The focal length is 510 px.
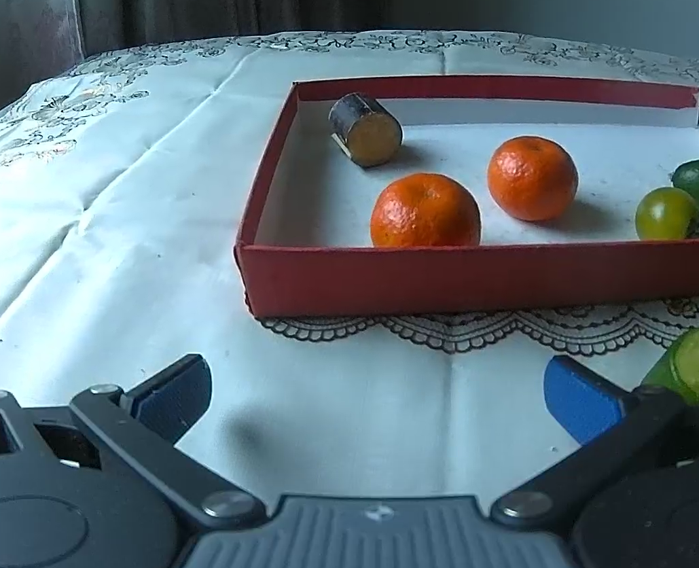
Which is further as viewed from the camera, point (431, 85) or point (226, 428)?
point (431, 85)

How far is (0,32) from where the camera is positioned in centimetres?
59.1

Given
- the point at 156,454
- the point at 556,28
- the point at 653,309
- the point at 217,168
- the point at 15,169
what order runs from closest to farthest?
1. the point at 156,454
2. the point at 653,309
3. the point at 217,168
4. the point at 15,169
5. the point at 556,28

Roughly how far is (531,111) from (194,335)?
262 mm

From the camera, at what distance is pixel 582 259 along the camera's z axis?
0.551ft

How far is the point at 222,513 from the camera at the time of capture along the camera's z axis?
6.3 centimetres

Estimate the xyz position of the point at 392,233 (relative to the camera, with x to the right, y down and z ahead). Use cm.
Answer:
(1.6, -1.9, 18.6)

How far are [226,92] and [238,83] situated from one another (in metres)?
0.021

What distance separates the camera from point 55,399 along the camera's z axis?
16.3 centimetres

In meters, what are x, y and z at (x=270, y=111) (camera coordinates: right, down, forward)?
(-0.061, -0.129, 0.363)

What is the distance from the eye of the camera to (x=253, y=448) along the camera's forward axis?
0.494ft

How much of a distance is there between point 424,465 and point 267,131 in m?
0.256

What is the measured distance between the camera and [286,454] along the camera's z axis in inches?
5.87

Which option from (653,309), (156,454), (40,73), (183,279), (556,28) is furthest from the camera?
(556,28)

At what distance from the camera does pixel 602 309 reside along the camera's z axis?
188mm

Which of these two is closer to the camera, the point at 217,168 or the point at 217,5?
the point at 217,168

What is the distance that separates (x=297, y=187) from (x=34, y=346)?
0.156 m

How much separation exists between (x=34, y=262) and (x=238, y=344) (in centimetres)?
13.5

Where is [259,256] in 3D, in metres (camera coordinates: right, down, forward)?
(-0.031, -0.009, 0.172)

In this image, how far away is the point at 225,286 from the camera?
21.0cm

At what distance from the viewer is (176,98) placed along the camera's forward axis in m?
0.406

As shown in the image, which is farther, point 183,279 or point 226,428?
point 183,279

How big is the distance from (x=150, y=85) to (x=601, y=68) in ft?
1.504
